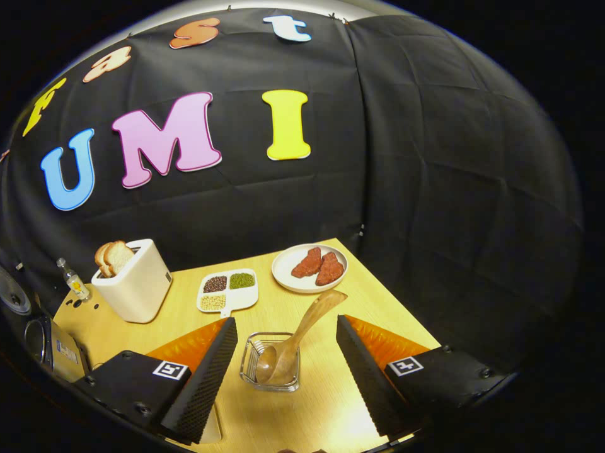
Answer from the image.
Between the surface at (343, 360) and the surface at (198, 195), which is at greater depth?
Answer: The surface at (198, 195)
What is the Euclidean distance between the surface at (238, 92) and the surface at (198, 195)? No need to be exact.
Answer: 0.43 m
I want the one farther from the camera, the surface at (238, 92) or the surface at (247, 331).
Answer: The surface at (238, 92)
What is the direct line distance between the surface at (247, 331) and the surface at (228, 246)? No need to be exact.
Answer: 0.41 m
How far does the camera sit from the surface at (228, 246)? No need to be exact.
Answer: 0.69 m
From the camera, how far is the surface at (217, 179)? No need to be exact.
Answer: 0.60 m
